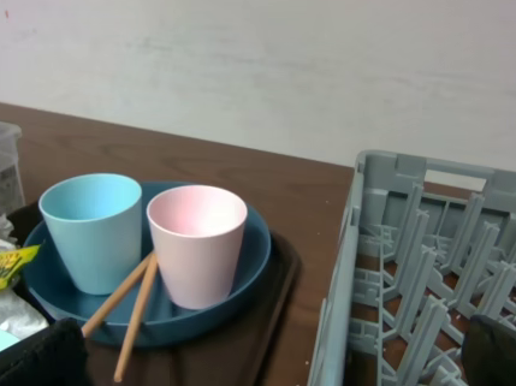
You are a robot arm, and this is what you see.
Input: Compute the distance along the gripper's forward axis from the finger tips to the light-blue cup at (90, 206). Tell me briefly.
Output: 23.0 cm ahead.
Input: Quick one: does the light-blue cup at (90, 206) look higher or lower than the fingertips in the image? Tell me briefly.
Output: In the image, the light-blue cup at (90, 206) appears higher than the fingertips.
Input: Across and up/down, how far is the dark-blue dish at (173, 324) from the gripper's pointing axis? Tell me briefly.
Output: Move 6.3 cm to the left and 11.1 cm down.
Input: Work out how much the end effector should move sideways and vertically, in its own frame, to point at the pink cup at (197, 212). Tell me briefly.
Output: Move 5.7 cm to the left and 6.7 cm down.
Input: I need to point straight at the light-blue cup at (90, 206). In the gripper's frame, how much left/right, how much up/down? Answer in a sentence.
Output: The gripper should go 15.0 cm to the left and 6.5 cm down.
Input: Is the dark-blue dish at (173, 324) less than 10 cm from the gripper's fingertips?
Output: no
